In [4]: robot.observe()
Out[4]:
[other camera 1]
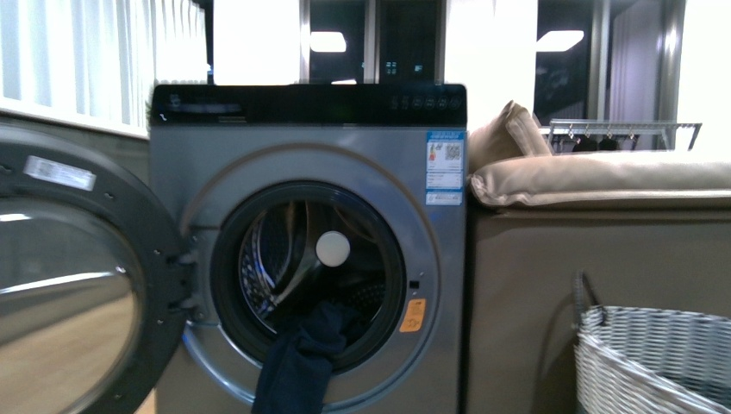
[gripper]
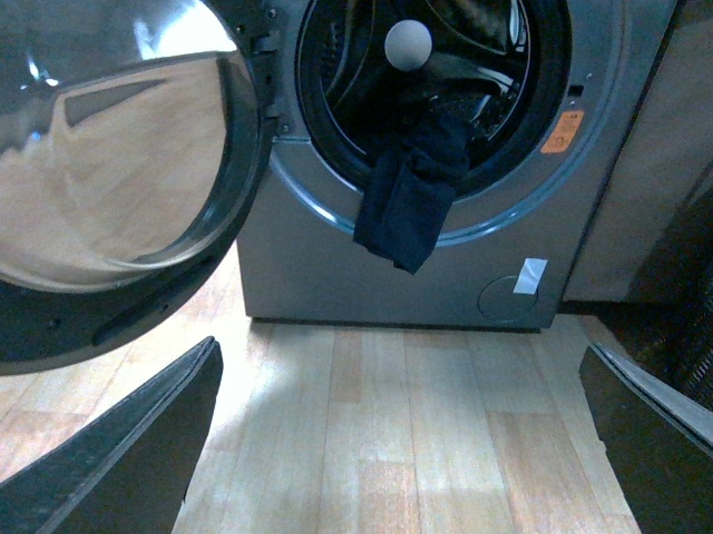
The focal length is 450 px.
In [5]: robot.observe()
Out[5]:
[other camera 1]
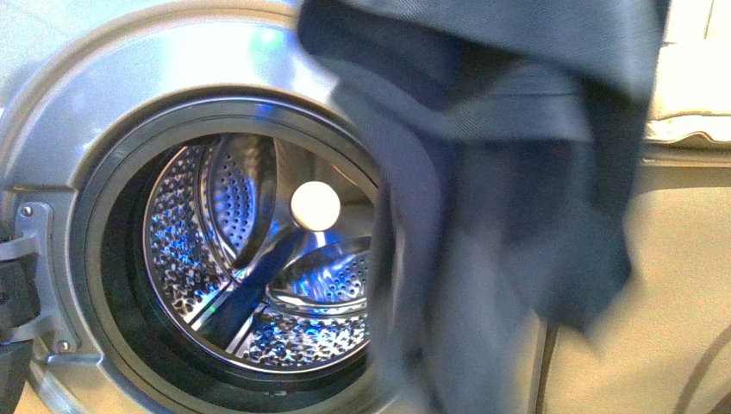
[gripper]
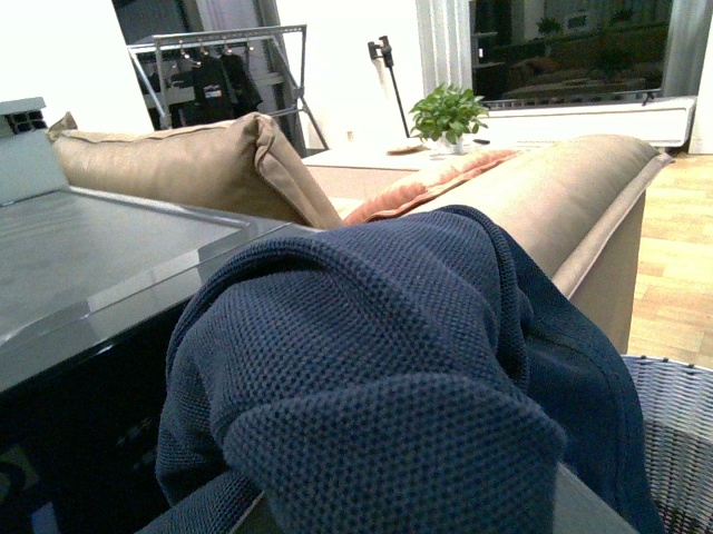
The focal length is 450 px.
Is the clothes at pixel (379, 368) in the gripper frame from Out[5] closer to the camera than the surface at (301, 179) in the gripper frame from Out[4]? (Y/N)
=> Y
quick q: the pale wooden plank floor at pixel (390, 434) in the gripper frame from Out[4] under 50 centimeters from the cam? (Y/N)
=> N
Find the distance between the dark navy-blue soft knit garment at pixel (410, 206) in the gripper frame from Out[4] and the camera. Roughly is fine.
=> ~73 centimeters
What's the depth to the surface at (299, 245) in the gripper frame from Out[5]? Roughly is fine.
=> ~7 centimeters
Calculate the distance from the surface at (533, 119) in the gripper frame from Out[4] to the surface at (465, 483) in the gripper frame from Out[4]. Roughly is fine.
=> ~58 centimeters
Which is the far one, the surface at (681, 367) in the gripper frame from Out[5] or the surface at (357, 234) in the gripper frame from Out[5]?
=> the surface at (681, 367) in the gripper frame from Out[5]
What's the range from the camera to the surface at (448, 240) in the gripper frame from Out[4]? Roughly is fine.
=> ~82 centimeters
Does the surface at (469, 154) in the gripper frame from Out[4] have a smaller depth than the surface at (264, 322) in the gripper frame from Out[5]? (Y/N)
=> N
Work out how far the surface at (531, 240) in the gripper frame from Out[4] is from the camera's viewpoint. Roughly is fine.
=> ~81 centimeters
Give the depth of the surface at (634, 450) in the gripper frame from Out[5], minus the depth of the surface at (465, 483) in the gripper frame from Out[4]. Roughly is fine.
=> -54 centimeters
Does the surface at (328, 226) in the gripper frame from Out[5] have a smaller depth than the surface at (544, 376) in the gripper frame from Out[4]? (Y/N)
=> Y
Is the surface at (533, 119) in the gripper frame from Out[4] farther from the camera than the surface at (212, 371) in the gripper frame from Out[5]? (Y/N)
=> Y
